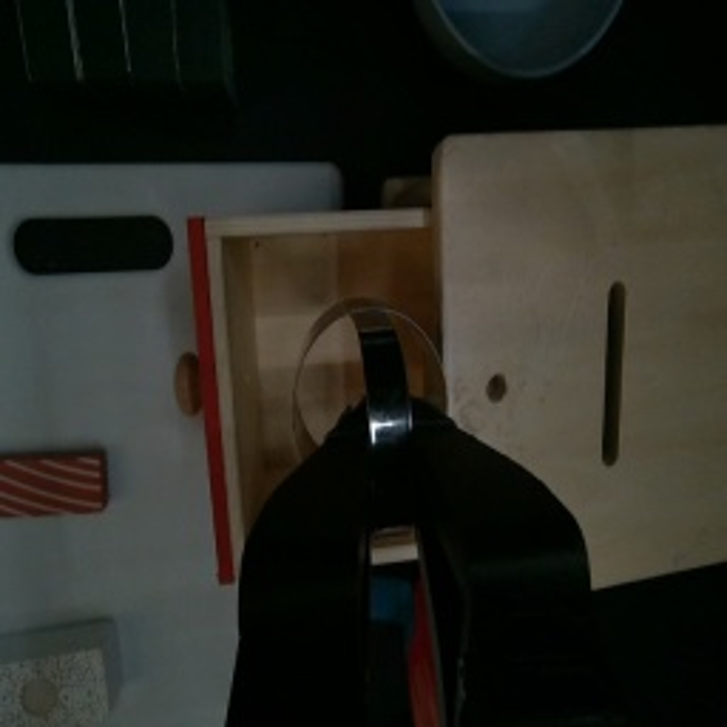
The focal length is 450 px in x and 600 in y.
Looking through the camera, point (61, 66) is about 202 mm away.
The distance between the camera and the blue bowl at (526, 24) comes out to 271 mm.
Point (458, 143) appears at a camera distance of 163 mm.
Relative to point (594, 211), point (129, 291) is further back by 77 mm.
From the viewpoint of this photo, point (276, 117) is 257 mm away.
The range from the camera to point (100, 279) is 248 mm.
